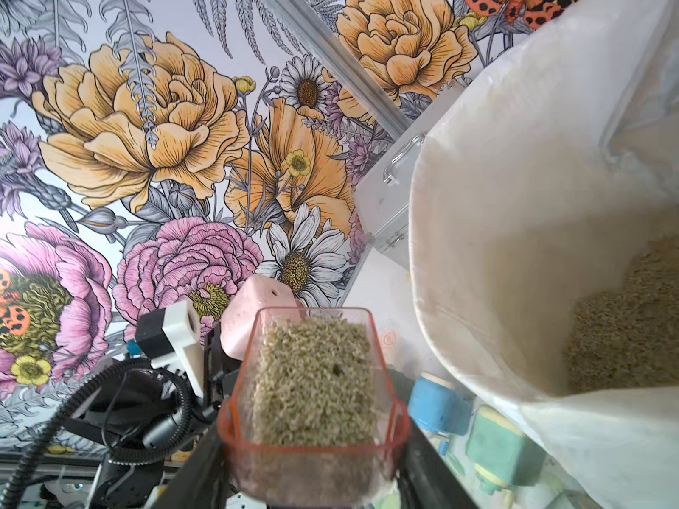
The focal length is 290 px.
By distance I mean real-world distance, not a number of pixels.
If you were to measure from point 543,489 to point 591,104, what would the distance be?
15.13 inches

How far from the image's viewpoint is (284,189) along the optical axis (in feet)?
2.181

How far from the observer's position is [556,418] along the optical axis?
137mm

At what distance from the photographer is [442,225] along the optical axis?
0.270 m

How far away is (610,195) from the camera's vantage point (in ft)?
0.983

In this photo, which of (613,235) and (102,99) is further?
(102,99)

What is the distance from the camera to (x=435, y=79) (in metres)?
0.614

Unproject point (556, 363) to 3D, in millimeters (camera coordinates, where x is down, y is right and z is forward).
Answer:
(109, 229, 324)

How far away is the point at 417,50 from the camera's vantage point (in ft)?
1.865

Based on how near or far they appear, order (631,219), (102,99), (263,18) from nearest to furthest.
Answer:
1. (631,219)
2. (102,99)
3. (263,18)

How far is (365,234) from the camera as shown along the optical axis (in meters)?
0.520

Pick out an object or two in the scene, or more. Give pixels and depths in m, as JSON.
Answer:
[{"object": "white lined bin", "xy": [486, 211], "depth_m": 0.303}]

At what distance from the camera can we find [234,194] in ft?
2.004

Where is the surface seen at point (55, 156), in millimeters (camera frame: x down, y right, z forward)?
(-157, -488, 449)

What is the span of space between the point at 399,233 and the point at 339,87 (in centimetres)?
38.4

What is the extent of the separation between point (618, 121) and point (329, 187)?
537mm

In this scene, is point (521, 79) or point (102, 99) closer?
point (521, 79)

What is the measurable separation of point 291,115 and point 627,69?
21.39 inches
